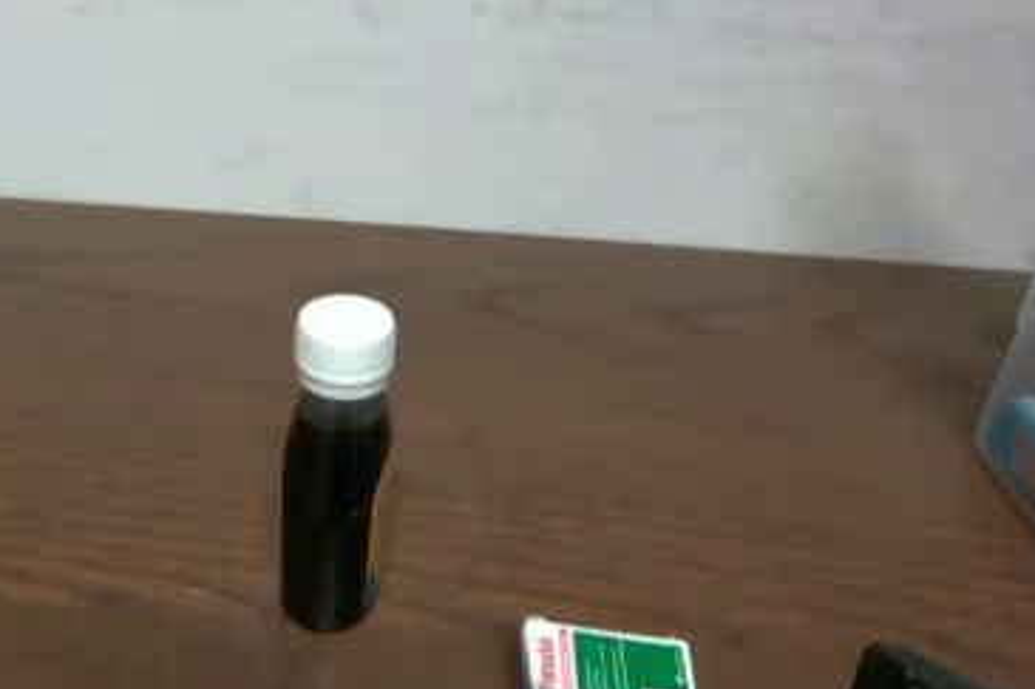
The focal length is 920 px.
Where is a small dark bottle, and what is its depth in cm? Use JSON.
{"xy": [338, 443], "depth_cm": 28.0}
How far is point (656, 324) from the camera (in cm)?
52.4
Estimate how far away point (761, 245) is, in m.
0.620
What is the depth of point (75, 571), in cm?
33.6
